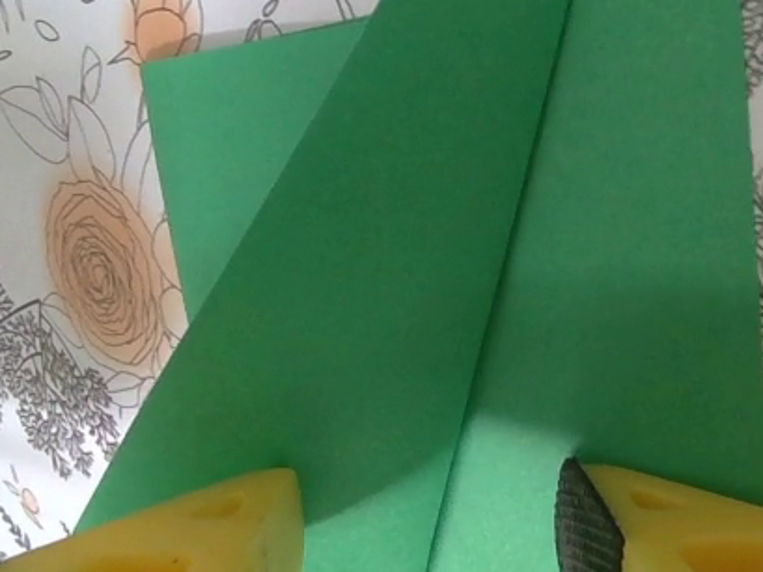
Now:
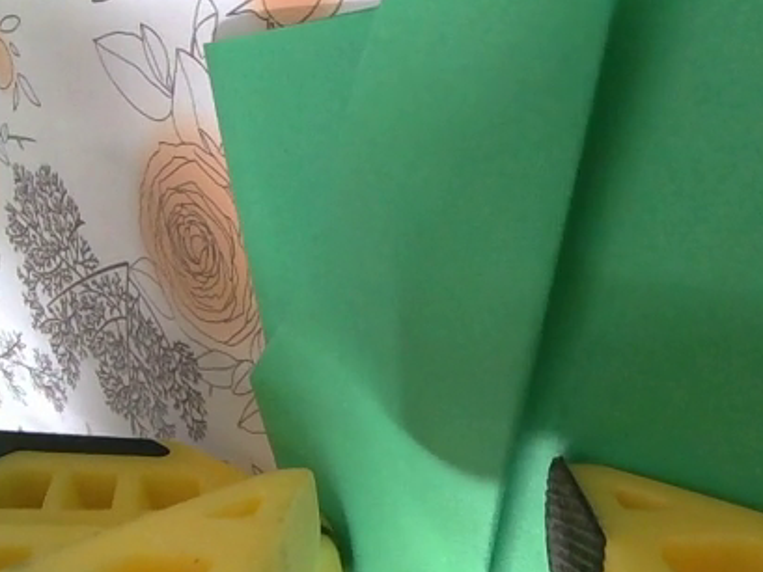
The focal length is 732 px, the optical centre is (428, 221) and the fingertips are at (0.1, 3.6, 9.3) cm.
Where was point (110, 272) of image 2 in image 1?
[24, 311]
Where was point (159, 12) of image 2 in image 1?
[51, 65]
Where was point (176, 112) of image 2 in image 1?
[72, 154]
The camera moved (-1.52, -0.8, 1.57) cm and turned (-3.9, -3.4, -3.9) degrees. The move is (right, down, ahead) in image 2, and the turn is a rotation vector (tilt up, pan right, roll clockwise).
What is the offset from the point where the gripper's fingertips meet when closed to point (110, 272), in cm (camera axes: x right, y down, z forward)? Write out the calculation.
In image 1: (24, 311)
Lens distortion: small
Corrected for the turn = (24, 311) rotated by (3.9, 3.4, 3.9) degrees = (77, 234)
Shift in y = 234 − 272 = -38 px
Pixels from centre = 234 − 221 = 13 px
Depth = (focal length × move down − pixels from centre × move ahead) / shift = (732 × (-0.8) − 13 × 1.57) / (-38) = (-585.6 − 20.41) / (-38) = -606.01 / (-38) = 15.9 cm
Right of the camera = (x − centre x) × depth / focal length = (110 − 428) × 15.9 / 732 = -6.9 cm
Down from the camera = (y − centre y) × depth / focal length = (272 − 221) × 15.9 / 732 = 1.1 cm
Offset = (right, down, depth) − fingertips = (-6.9, 1.1, 15.9) − (0.1, 3.6, 9.3) = (-7.0, -2.5, 6.6) cm
Between the fingers? no
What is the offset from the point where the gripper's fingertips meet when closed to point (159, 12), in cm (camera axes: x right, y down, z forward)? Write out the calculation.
In image 1: (51, 65)
Lens distortion: small
Corrected for the turn = (51, 65) rotated by (3.9, 3.4, 3.9) degrees = (111, -7)
Shift in x = 111 − 159 = -48 px
Pixels from centre = 111 − 428 = -317 px
Depth = (focal length × move right − pixels from centre × move ahead) / shift = (732 × (-1.52) − (-317) × 1.57) / (-48) = (-1112.64 − (-497.69)) / (-48) = -614.95 / (-48) = 12.8 cm
Right of the camera = (x − centre x) × depth / focal length = (159 − 428) × 12.8 / 732 = -4.7 cm
Down from the camera = (y − centre y) × depth / focal length = (12 − 221) × 12.8 / 732 = -3.7 cm
Offset = (right, down, depth) − fingertips = (-4.7, -3.7, 12.8) − (0.1, 3.6, 9.3) = (-4.8, -7.3, 3.5) cm
Between the fingers? no
